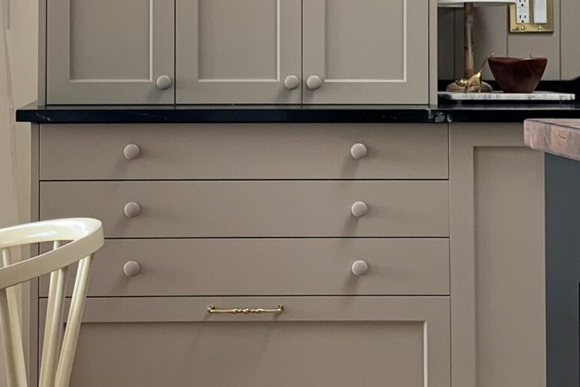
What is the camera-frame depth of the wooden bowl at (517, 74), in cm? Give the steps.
Edges: (487, 62), (547, 63)
Real size across the view ≈ 15.1 cm
Apparent size = √((547 − 487)² + (63 − 62)²) = 60 px
Focal length ≈ 1370 px
Depth = focal length × real size ÷ apparent size = 1370 × 15.1 ÷ 60 = 344.8 cm
